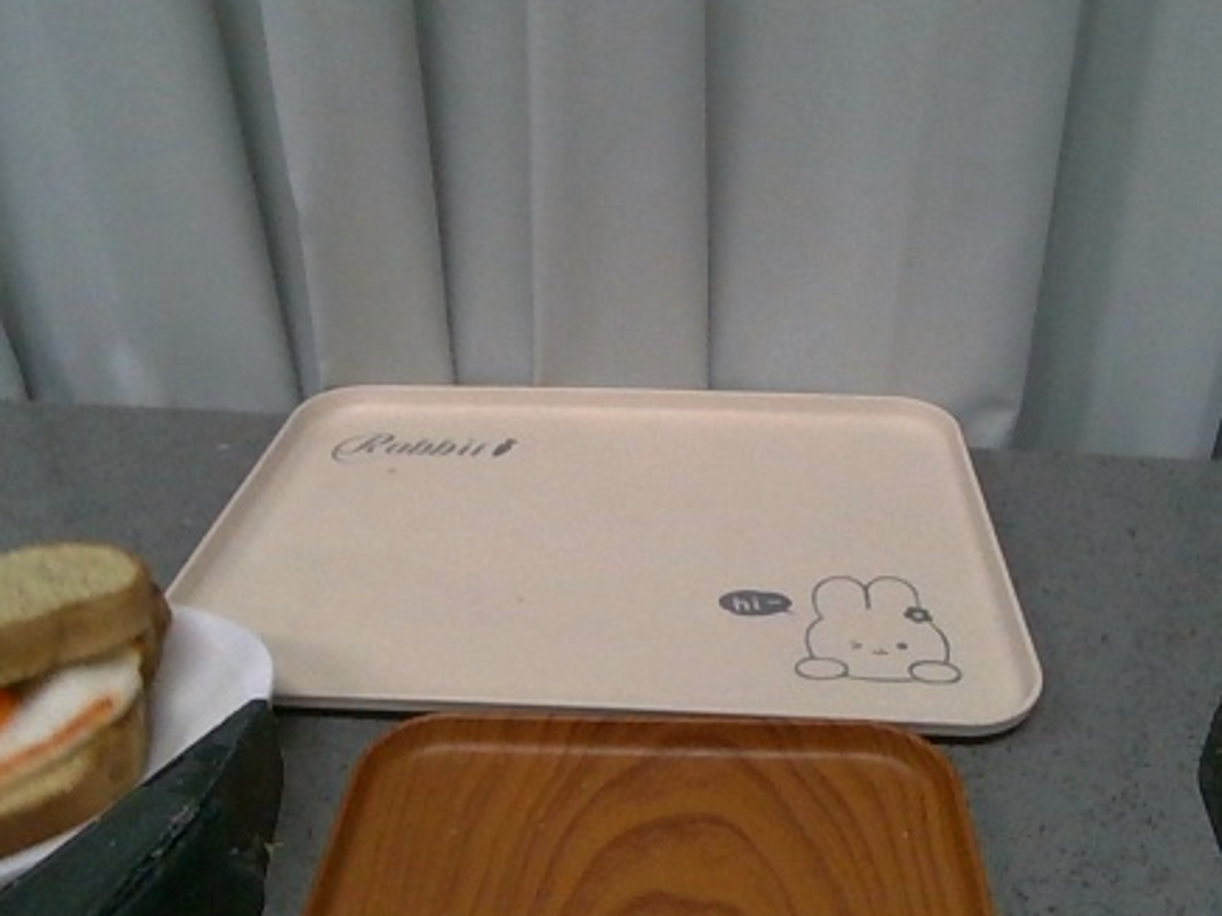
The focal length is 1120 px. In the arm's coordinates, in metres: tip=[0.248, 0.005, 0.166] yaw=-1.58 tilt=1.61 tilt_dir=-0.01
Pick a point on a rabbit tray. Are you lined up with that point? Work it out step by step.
Rabbit tray: at (596, 552)
Where the gripper would land if lowered vertically: below the image
Error right in the image ~ -0.033 m
Error up in the image ~ 0.385 m
Image right, in the arm's axes = (cos(yaw), sin(yaw)) = (cos(-1.58), sin(-1.58)) = (-0.009, -1.000)
Image up, in the arm's axes = (-sin(yaw), cos(yaw)) = (1.000, -0.009)
Move = error right * image right + error up * image up = -0.033 * (-0.009, -1.000) + 0.385 * (1.000, -0.009) = (0.385, 0.030) m
Goal = tip + move = (0.248, 0.005) + (0.385, 0.030) = (0.633, 0.035) m
Distance to move = sqrt(0.385**2 + 0.030**2) = 0.386 m
Lined up (within 0.02 m)? 0.386 >= 0.02, so no
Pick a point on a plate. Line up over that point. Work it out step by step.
Plate: at (228, 658)
Where the gripper would land if lowered vertically: below the image
Error right in the image ~ -0.166 m
Error up in the image ~ 0.262 m
Image right, in the arm's axes = (cos(yaw), sin(yaw)) = (cos(-1.58), sin(-1.58)) = (-0.009, -1.000)
Image up, in the arm's axes = (-sin(yaw), cos(yaw)) = (1.000, -0.009)
Move = error right * image right + error up * image up = -0.166 * (-0.009, -1.000) + 0.262 * (1.000, -0.009) = (0.263, 0.164) m
Goal = tip + move = (0.248, 0.005) + (0.263, 0.164) = (0.511, 0.169) m
Distance to move = sqrt(0.263**2 + 0.164**2) = 0.310 m
Already lined up (within 0.02 m)? 0.310 >= 0.02, so no
